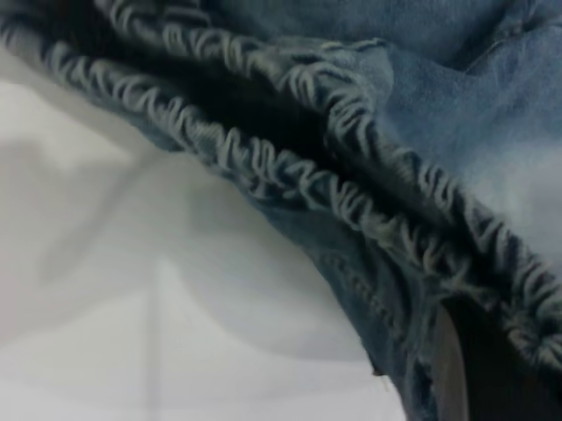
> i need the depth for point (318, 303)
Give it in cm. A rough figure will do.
26 cm
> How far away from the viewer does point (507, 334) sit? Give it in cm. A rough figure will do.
11 cm
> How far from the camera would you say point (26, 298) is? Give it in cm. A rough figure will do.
19 cm
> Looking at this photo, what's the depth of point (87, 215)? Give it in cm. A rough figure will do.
20 cm
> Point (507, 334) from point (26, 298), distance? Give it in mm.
161 mm
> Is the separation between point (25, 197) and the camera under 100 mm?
No
